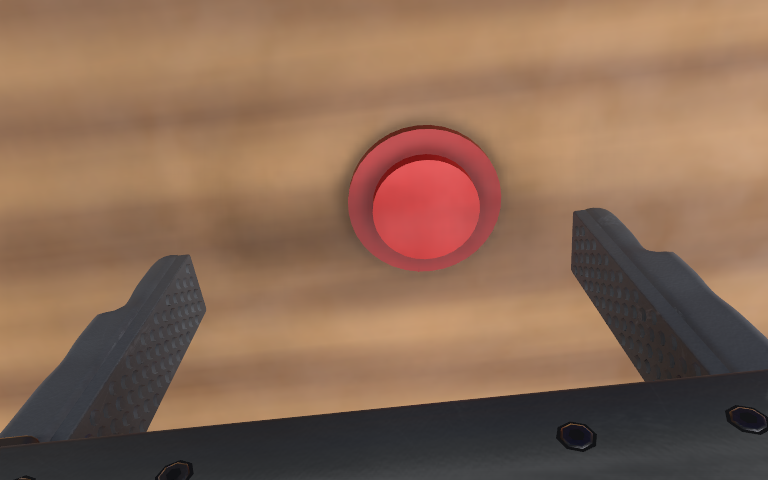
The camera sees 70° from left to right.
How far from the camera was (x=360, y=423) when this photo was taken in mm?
74

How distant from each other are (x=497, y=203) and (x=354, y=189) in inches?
1.85

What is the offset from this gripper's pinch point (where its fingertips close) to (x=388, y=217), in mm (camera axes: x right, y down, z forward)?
(2, -14, 10)

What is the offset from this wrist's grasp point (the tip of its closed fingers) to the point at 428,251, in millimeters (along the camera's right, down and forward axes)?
(15, -3, 16)

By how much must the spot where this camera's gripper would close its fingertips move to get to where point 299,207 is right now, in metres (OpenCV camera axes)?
(-0.028, -0.017, 0.021)

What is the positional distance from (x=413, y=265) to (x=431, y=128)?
1.88 inches

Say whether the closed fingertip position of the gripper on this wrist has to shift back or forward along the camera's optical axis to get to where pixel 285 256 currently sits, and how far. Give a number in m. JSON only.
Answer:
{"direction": "forward", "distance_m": 0.029}

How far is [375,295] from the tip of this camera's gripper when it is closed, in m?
0.040

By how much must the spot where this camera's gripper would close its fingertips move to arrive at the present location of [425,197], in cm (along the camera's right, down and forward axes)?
(1.3, -2.0, 0.7)

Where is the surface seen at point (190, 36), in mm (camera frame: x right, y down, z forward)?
(-57, -59, 161)

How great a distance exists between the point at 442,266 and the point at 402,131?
1.94 inches

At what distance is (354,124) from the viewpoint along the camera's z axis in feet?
0.569

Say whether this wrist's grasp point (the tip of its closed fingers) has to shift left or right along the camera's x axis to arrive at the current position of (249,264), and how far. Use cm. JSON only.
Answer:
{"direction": "left", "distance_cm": 4.7}

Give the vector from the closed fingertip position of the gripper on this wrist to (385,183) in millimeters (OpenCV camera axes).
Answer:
(1, -24, 6)

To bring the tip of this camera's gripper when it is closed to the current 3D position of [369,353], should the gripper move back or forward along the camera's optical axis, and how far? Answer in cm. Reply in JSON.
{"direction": "forward", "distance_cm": 4.8}

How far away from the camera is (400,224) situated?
0.175m

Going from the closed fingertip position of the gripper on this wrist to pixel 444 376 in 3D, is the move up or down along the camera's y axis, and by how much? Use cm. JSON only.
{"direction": "down", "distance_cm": 4.7}

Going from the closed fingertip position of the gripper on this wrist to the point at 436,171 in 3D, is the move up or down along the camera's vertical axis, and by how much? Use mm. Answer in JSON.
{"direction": "up", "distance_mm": 27}

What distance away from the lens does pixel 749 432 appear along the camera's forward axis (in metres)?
0.065

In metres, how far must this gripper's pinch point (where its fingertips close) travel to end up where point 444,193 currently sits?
0.029
